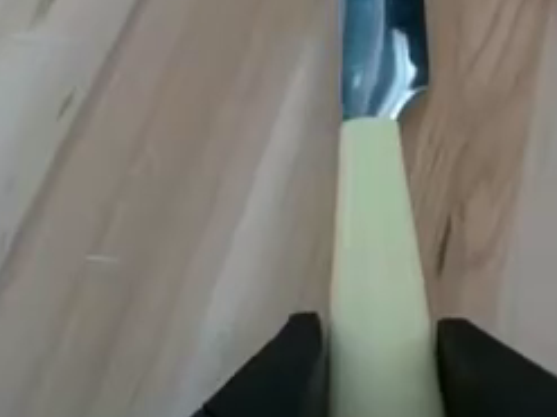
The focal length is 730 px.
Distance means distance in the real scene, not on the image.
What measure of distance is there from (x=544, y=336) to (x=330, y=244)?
0.030 meters

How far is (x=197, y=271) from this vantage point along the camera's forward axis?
0.311 ft

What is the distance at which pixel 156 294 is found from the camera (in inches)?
3.69

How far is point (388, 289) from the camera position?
3.66 inches

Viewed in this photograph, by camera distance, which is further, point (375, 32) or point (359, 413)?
point (375, 32)

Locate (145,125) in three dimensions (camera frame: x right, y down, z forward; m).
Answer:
(-0.018, -0.012, 0.104)

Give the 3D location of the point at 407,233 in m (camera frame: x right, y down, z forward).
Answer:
(0.017, 0.003, 0.096)

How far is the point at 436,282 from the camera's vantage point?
0.096m

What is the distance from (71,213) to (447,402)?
0.055 meters

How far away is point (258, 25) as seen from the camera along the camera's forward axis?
110 mm

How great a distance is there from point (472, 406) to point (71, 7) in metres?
0.081

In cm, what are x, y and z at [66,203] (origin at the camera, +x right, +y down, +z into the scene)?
(-2.8, -0.1, 9.9)

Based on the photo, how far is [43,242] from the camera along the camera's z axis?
97 millimetres

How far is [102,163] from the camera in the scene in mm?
101

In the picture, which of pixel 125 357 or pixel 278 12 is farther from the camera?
pixel 278 12

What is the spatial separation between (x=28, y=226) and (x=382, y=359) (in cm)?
4.9

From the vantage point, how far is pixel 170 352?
0.297 ft

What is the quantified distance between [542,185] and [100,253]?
60 mm

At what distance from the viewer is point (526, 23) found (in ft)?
0.363

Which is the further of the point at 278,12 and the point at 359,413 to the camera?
the point at 278,12
